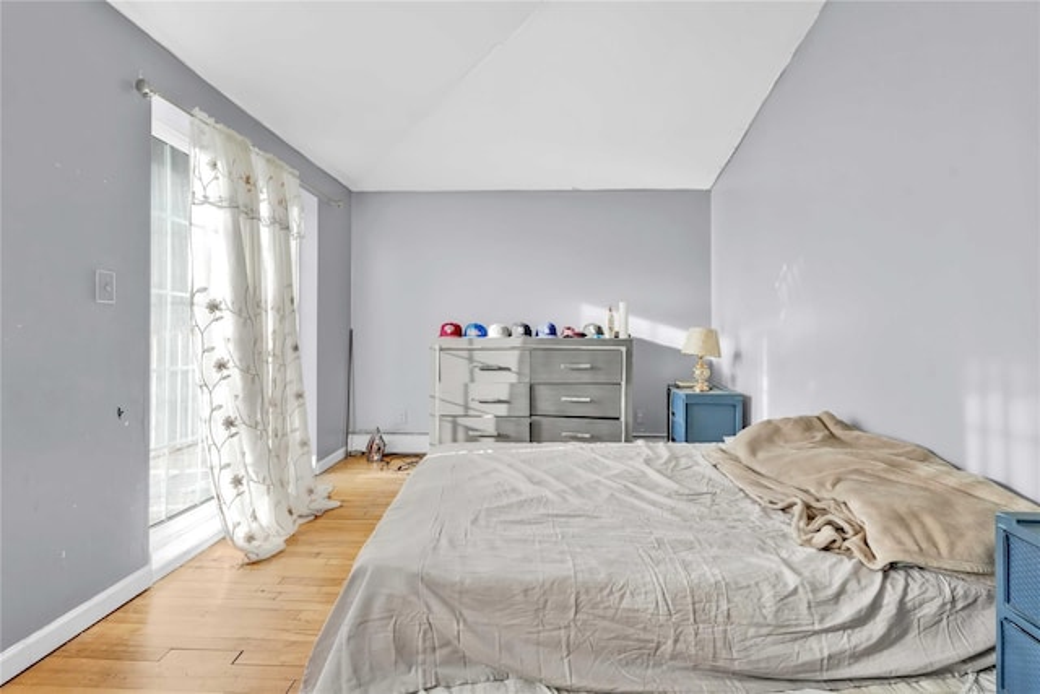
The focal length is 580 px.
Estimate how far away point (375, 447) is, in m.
4.617
